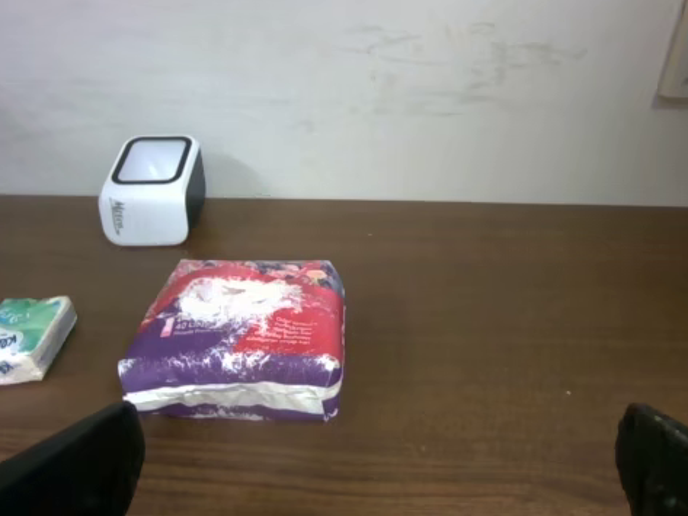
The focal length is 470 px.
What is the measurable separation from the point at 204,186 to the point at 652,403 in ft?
1.740

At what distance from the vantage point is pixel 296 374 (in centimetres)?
27.9

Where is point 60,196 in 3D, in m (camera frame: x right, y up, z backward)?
(-0.379, 0.082, -0.652)

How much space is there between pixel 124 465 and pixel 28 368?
0.310m

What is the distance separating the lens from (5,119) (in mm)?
615

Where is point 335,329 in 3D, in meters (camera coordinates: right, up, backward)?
(-0.005, -0.045, -0.304)

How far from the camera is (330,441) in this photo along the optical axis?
0.296 metres

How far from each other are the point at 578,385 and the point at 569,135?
364 mm

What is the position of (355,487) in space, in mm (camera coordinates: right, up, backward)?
(7, -130, -268)

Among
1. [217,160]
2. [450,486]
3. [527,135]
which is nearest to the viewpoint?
[450,486]

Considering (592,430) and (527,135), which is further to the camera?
(527,135)

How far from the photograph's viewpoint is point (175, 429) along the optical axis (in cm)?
30.9

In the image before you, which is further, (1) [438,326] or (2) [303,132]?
(2) [303,132]

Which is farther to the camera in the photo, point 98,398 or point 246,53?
point 246,53

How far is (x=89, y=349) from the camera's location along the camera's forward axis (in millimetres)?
379

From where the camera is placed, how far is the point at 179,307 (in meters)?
0.320

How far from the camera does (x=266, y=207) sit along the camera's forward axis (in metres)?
0.616

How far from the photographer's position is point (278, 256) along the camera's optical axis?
1.653ft

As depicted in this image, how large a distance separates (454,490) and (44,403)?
0.905ft

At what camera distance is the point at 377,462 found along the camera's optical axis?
0.923 feet

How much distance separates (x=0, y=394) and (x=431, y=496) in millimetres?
299

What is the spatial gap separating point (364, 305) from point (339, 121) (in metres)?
0.269

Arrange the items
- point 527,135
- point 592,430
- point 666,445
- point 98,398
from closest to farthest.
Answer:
point 666,445, point 592,430, point 98,398, point 527,135
